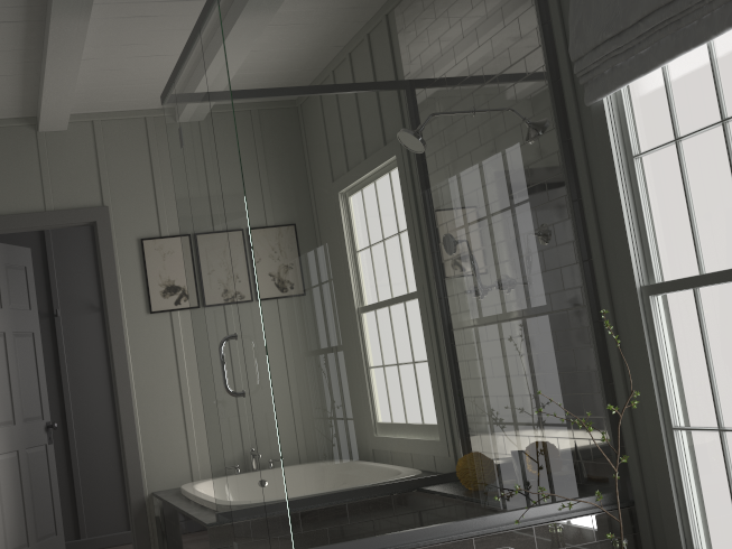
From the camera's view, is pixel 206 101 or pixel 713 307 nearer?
pixel 713 307

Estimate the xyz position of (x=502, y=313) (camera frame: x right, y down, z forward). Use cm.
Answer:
(46, 13, 346)

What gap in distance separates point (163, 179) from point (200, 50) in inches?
100

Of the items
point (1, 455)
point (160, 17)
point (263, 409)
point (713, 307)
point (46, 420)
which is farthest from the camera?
point (46, 420)

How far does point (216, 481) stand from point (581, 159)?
1969mm

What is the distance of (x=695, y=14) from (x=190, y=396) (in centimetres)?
389

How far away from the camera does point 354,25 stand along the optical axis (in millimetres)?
3414

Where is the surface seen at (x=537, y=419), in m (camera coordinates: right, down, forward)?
(0.58, 0.49, 3.45)

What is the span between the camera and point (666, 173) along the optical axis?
322 cm

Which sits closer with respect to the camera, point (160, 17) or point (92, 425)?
point (160, 17)

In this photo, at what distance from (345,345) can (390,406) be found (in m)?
0.25

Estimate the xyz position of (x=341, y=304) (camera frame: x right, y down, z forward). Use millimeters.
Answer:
(-82, 97, 3264)

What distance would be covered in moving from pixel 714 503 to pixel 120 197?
3.95 meters

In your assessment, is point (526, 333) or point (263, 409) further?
point (526, 333)

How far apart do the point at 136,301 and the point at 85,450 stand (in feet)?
5.31

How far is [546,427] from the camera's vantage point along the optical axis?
11.4 ft

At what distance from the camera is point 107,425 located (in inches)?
275

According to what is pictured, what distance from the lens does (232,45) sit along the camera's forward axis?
325 cm

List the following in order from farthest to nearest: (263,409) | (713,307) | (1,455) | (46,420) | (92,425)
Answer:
1. (92,425)
2. (46,420)
3. (1,455)
4. (263,409)
5. (713,307)

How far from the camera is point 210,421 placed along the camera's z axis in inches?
163

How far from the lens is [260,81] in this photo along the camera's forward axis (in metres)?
3.27

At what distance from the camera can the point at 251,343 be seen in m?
3.32

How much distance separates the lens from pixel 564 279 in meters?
3.56
